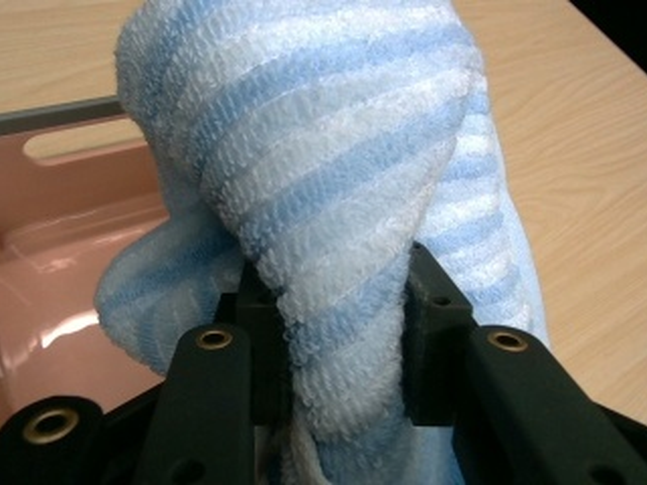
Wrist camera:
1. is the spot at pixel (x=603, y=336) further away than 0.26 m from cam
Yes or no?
Yes
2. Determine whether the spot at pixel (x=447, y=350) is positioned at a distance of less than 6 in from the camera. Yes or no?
Yes
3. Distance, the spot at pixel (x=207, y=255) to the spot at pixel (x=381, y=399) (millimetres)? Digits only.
55
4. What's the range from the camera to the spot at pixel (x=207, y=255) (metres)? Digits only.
0.11
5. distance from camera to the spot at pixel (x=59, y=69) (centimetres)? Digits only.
33
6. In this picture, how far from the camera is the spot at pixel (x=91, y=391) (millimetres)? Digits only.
239
